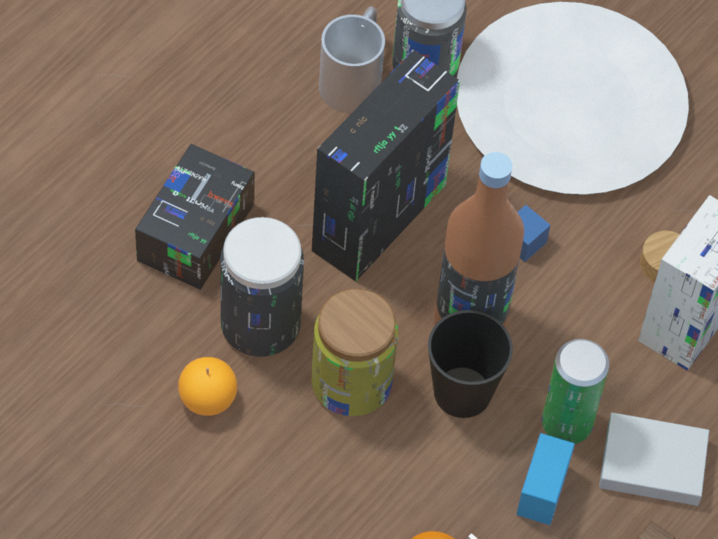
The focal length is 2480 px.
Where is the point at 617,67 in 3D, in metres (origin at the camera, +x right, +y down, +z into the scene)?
(0.290, -0.227, 2.781)

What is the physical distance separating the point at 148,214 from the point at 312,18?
35.6 centimetres

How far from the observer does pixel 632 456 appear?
98.73 inches

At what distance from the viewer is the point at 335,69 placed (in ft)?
8.778

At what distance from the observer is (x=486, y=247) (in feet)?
7.930

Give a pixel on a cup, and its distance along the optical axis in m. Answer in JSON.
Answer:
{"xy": [468, 361], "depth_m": 2.564}

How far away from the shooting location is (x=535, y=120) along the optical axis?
2738 millimetres

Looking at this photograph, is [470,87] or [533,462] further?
[470,87]

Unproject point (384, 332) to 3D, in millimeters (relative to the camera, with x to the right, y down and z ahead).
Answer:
(25, 62, 2448)

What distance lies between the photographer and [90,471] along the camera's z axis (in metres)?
2.497

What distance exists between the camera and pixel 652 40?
9.142ft

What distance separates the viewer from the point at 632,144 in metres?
2.723

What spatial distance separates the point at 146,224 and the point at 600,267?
1.594 ft

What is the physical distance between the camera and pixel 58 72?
2.747 metres

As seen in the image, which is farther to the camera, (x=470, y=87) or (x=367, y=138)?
(x=470, y=87)

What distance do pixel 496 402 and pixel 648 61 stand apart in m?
0.466

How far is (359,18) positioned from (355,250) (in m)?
0.280

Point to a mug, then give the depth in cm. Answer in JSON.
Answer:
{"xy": [350, 60], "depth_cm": 276.3}
